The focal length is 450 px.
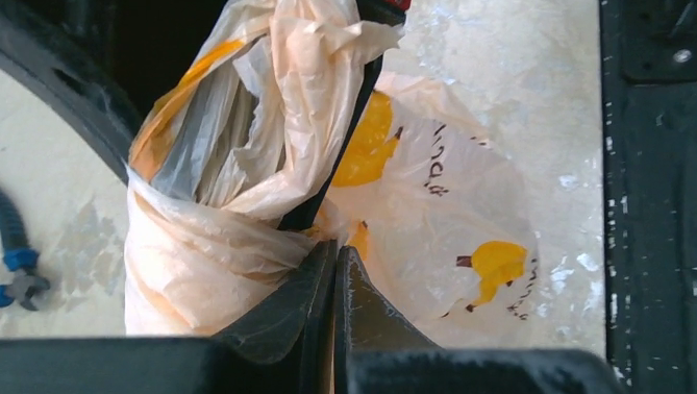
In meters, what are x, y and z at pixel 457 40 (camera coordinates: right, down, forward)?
(0.090, -0.129, 0.361)

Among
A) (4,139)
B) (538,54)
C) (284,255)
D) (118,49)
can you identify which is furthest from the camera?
(4,139)

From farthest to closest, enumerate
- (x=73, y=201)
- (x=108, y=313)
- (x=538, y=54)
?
(x=73, y=201), (x=108, y=313), (x=538, y=54)

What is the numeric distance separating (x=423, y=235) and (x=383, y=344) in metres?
0.117

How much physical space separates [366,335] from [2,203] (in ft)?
1.601

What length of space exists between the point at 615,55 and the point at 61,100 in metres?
0.357

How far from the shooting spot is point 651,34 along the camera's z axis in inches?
12.28

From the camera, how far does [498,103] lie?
34.1 centimetres

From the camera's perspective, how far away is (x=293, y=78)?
9.2 centimetres

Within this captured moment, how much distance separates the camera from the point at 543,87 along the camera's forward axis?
0.335m

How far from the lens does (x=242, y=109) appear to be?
0.098m

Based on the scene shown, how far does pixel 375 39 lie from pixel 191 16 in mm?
38

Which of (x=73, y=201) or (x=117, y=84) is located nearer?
(x=117, y=84)

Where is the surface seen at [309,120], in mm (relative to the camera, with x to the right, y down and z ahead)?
(-8, -17, 97)

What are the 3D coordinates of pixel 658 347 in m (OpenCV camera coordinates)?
(0.196, 0.095, 0.277)

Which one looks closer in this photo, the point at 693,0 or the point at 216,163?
the point at 216,163

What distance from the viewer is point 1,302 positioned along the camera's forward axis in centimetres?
40.5

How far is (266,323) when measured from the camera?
3.29 inches

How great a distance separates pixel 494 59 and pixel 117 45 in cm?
32.4

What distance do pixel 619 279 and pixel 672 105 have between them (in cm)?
12.8

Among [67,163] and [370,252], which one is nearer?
[370,252]

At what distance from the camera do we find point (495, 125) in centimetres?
33.8

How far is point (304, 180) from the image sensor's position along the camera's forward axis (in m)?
0.101
